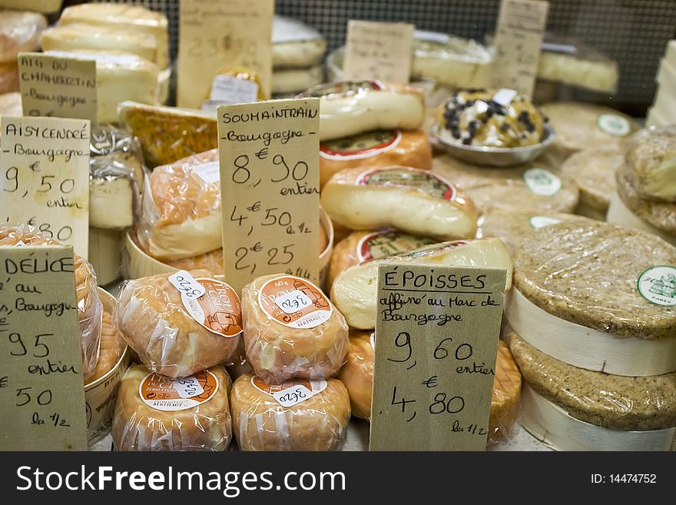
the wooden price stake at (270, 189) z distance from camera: 20.5 in.
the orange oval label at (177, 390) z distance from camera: 18.9 in.
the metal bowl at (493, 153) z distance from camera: 27.7 in.
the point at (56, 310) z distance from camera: 16.7 in.
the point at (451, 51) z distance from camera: 31.2 in.
